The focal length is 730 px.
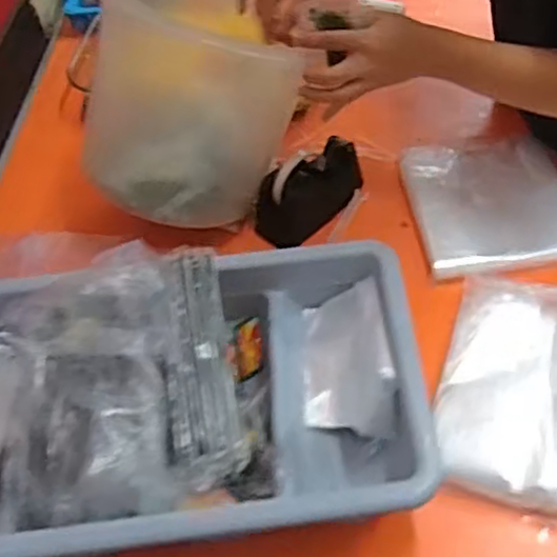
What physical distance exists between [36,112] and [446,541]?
2.787ft

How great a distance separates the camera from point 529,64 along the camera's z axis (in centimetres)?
73.2

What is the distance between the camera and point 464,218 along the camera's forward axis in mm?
895

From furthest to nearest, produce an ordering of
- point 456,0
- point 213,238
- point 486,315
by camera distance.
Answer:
point 456,0 > point 213,238 > point 486,315

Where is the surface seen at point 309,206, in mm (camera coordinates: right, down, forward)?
(41, -93, 914)

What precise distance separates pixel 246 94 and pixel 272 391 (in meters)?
0.330

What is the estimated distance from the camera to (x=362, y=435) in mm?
712

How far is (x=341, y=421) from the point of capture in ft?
2.404

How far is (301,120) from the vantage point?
3.552 ft

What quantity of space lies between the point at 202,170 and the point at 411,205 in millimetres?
275

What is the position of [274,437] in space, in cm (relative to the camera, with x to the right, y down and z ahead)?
(0.0, 14.2, 71.4)

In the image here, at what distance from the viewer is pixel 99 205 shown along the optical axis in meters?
1.040

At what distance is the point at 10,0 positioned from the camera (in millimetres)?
1132

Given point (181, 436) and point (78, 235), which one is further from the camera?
point (78, 235)

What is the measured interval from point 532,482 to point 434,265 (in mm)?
269

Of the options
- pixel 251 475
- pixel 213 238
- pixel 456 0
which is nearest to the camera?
pixel 251 475

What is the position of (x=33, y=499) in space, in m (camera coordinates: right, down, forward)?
(-0.208, 0.184, 0.697)

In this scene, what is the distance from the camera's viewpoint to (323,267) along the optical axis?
80.5 cm

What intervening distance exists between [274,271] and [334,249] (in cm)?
7.0

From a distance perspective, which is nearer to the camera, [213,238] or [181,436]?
[181,436]

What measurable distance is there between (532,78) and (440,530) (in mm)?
505

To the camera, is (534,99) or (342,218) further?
(342,218)

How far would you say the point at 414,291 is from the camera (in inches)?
33.69
